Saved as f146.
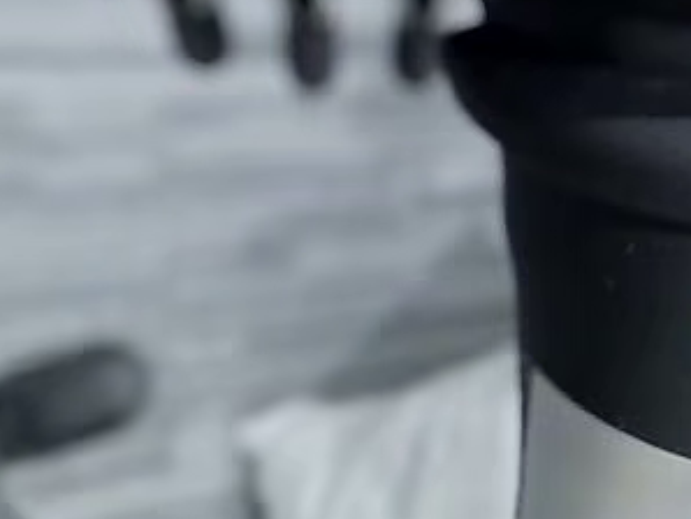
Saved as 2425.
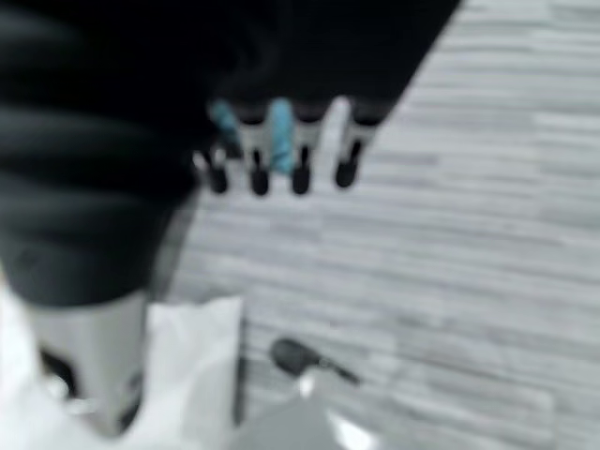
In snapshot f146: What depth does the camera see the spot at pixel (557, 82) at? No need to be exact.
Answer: 8 centimeters
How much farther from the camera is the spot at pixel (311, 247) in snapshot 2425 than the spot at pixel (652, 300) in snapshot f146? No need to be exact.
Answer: 57 centimeters
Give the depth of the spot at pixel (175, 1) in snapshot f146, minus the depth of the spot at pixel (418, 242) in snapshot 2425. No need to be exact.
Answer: -48 centimeters
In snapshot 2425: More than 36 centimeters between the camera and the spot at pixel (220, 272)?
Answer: Yep
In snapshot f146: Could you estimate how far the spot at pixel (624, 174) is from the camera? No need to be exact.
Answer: 7 centimeters
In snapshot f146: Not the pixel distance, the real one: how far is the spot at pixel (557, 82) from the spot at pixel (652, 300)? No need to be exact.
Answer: 3 centimeters
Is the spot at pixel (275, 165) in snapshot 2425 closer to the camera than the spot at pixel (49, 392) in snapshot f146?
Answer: Nope
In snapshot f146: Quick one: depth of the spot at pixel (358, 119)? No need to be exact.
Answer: 64 centimeters
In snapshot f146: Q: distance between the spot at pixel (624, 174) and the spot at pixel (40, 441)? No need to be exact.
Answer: 53 centimeters
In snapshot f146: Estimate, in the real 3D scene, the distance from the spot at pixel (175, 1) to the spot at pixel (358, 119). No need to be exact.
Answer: 50 centimeters
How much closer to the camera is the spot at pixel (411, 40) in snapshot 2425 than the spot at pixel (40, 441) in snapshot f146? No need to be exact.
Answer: 46 centimeters
